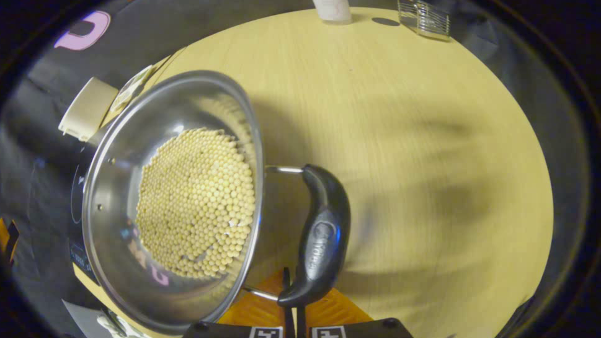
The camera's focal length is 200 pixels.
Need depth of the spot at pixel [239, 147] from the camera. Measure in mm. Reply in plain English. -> Relative to the camera, the spot at pixel [239, 147] sits at a depth of 197 millimeters.
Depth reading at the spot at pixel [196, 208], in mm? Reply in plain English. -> In camera coordinates, the spot at pixel [196, 208] has a depth of 182 millimeters.
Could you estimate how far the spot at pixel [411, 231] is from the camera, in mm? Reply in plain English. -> The spot at pixel [411, 231] has a depth from the camera of 136 millimeters.
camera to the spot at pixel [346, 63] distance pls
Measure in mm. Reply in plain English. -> The range from the camera to the spot at pixel [346, 63] is 220 millimeters.
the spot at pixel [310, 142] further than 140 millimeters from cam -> yep
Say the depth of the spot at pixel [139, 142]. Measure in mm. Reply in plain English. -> By my estimate, the spot at pixel [139, 142] is 206 millimeters from the camera.
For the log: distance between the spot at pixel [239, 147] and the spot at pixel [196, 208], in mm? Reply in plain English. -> A string stretched from the spot at pixel [239, 147] to the spot at pixel [196, 208] would measure 85 millimeters.
